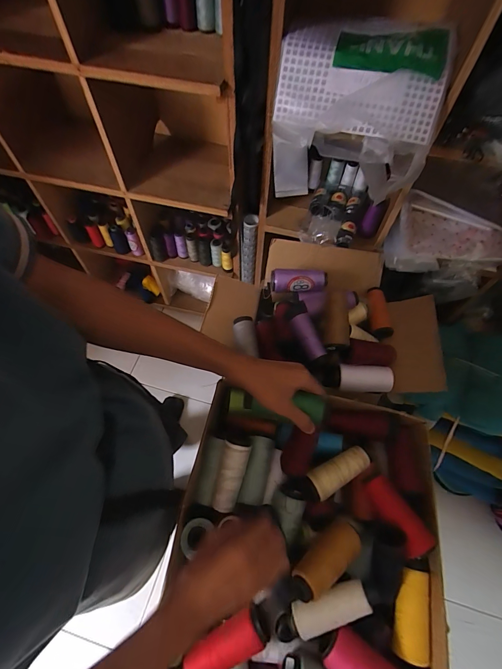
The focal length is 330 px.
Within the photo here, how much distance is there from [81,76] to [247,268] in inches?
26.85

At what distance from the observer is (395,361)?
640 mm

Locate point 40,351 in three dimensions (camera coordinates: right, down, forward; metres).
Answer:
(-0.188, 0.015, 0.289)

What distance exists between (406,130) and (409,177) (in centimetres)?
8.9

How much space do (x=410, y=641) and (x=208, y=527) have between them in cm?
29.6

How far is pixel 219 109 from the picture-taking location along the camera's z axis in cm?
74.4

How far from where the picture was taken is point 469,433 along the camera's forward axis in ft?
3.217

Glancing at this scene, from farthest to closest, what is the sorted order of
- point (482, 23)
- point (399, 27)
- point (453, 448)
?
point (453, 448) > point (399, 27) > point (482, 23)

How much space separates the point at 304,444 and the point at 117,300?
357mm

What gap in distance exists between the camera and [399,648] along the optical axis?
41.9 centimetres

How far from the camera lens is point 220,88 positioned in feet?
2.243

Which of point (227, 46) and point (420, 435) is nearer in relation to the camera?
point (420, 435)

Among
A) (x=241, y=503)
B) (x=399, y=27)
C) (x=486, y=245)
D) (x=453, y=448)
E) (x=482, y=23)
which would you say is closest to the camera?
(x=241, y=503)

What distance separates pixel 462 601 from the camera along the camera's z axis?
41.13 inches

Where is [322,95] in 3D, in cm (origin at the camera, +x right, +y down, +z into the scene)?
(13.7, -45.5, 61.8)

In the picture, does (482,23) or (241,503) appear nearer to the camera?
(241,503)

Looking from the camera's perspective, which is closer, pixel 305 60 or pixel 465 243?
pixel 305 60

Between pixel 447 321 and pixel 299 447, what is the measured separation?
33.27 inches

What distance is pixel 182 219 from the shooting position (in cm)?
125.3

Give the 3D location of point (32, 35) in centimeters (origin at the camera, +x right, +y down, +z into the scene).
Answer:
(-52.1, -71.2, 77.5)

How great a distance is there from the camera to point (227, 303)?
731 millimetres

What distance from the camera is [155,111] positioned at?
3.483 ft

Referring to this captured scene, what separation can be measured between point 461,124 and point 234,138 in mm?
490
